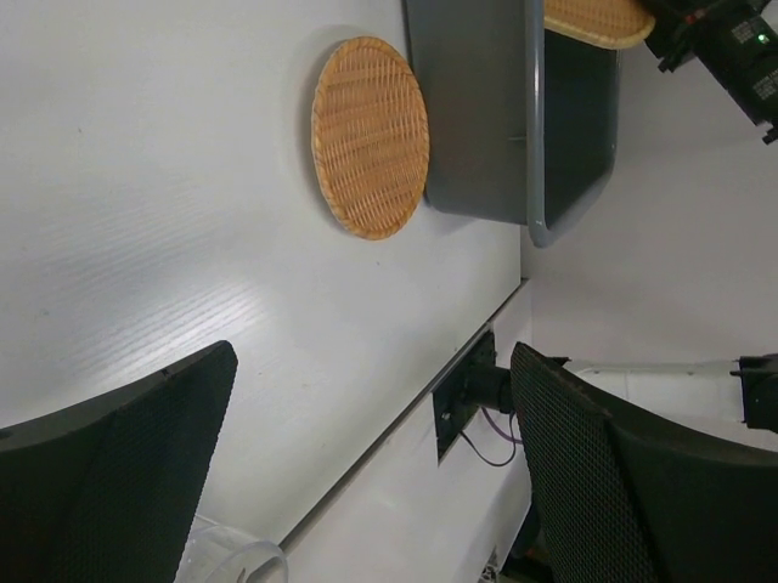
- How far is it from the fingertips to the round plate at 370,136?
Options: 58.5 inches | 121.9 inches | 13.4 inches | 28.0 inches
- 13.4 inches
